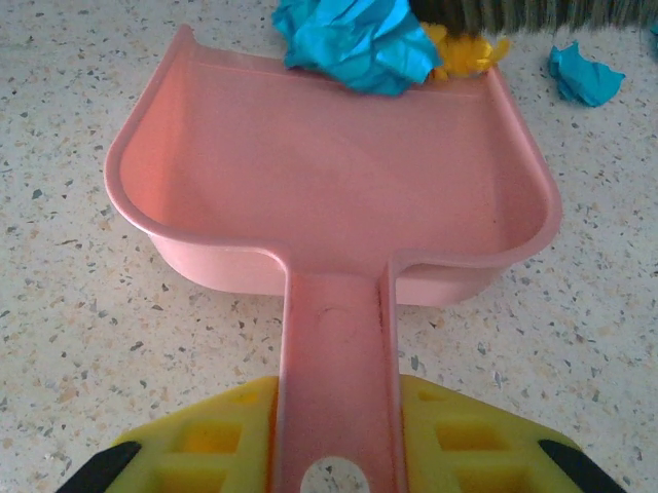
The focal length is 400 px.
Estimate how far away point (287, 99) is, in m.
0.18
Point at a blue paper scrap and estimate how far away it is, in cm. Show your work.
Pixel: (371, 45)
Edges: (288, 47), (435, 47)
Size in pixels = 435 - 288 = 147 px
Physical size ≈ 6.3 cm
Distance from the camera = focal length · physical size / size in pixels = 400 · 6.3 / 147 = 17.1 cm
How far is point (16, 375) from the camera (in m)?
0.13
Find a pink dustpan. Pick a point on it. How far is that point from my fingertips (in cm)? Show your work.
Where the fingertips would meet: pixel (336, 399), depth ≈ 9.3 cm
Pink dustpan: pixel (270, 180), depth ≈ 15.7 cm
Forward = object depth - fingertip depth = 15.7 - 9.3 = 6.4 cm
Right of the fingertips ≈ -2.5 cm
Down from the fingertips ≈ -6.2 cm
Total distance = √(forward² + right² + down²) = √(6.4² + (-2.5)² + (-6.2)²) = 9.3 cm
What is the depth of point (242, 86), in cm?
17.5
